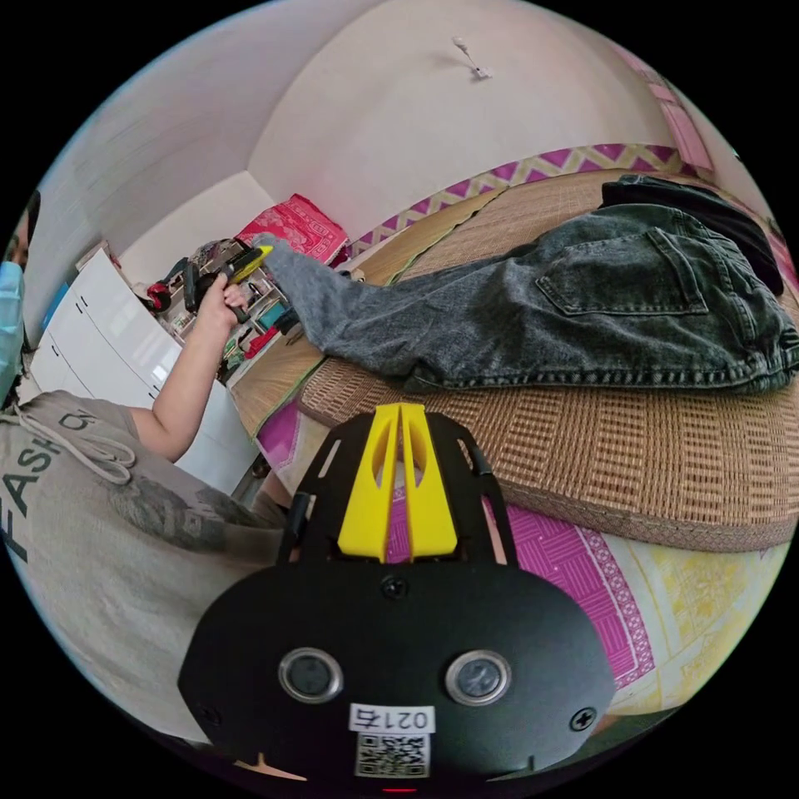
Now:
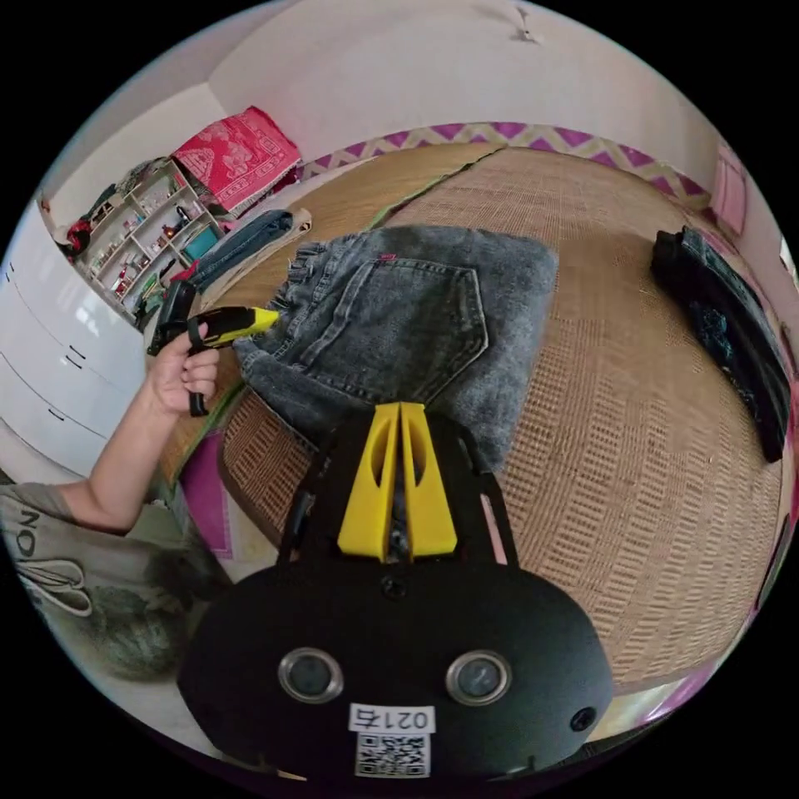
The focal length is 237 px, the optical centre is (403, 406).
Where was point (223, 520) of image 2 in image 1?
[289, 444]
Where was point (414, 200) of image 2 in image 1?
[435, 245]
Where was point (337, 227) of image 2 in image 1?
[382, 275]
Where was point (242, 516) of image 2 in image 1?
[306, 433]
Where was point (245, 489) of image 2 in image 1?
[312, 412]
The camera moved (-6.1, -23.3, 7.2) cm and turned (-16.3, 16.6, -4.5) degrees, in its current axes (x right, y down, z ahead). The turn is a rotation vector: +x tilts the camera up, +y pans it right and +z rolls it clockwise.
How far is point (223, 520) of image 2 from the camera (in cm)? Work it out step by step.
Same point in image 1: (289, 444)
Lens distortion: too large to triangulate
Estimated depth ≈ 27.8 cm
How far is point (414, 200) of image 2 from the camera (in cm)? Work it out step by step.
Same point in image 1: (435, 245)
Lens distortion: too large to triangulate
Estimated depth ≈ 55.6 cm
